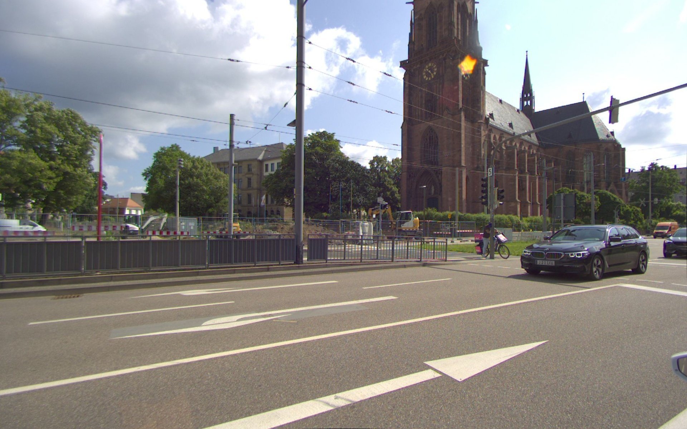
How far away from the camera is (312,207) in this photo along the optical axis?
204 feet

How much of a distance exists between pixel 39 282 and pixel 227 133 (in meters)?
14.0

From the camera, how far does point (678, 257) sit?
51.6ft

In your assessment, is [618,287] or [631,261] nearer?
[618,287]

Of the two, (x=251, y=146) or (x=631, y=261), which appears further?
(x=251, y=146)

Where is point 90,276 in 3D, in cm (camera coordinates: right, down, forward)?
(-620, 138, 854)

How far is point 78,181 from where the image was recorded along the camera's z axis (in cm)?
5205

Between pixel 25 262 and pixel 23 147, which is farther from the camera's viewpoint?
pixel 23 147

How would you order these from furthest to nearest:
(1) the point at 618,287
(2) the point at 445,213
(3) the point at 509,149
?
1. (3) the point at 509,149
2. (2) the point at 445,213
3. (1) the point at 618,287

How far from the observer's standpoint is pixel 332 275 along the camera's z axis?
1034 cm

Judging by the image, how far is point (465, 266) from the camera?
40.0 feet

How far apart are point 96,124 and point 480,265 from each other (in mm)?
65874

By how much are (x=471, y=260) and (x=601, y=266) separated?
5.23m

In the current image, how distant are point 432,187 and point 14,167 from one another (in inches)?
2477

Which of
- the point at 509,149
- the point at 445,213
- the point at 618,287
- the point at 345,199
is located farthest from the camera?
the point at 509,149

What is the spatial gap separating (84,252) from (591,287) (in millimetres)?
11814

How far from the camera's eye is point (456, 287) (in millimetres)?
8059

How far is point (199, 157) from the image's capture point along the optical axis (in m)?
78.8

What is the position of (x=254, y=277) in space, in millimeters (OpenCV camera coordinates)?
(-2620, 1649, 10037)

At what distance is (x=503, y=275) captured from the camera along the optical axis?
9729 mm

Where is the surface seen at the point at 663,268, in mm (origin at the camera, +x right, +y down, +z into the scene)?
(10123, 1580, 11241)

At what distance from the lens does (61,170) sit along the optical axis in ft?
177

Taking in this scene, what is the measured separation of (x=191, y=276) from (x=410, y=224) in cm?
3165
